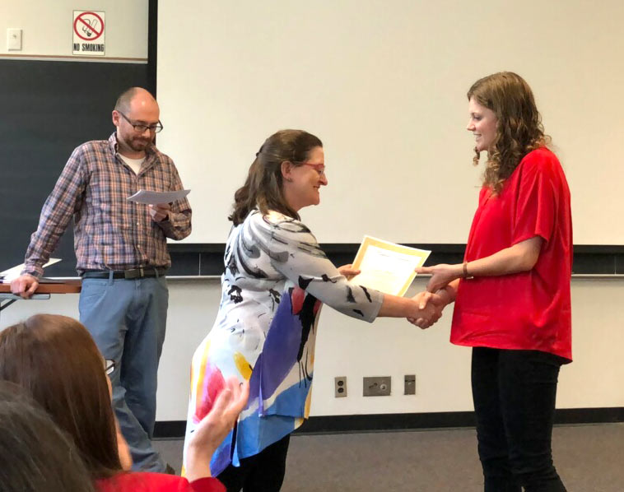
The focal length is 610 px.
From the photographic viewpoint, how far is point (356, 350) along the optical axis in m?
3.46

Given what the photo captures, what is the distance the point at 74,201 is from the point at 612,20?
10.1 feet

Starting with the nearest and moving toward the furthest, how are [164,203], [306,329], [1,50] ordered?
[306,329] → [164,203] → [1,50]

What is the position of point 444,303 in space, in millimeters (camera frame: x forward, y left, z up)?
(2020, -438, -190)

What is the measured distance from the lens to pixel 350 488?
272 cm

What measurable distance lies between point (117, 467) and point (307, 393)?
89cm

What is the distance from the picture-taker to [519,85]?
171 cm

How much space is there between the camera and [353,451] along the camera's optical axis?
124 inches

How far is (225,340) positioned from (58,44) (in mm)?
2344

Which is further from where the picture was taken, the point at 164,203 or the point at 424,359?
the point at 424,359

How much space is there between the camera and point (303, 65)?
3.29 metres

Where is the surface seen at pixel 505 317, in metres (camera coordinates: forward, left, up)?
(1.68, -0.53, -0.20)

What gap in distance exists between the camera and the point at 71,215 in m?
2.54

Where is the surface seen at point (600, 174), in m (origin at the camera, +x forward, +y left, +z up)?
(3.53, -1.67, 0.41)

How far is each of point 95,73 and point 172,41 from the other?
46cm

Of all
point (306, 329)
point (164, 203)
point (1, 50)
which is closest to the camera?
point (306, 329)

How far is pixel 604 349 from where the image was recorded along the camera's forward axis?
364 cm

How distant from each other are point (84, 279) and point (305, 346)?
1.25m

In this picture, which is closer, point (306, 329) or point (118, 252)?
point (306, 329)

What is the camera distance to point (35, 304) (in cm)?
328

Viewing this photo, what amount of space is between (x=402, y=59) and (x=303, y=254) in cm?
210

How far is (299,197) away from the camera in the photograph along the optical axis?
1.75m

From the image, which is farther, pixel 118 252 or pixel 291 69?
pixel 291 69
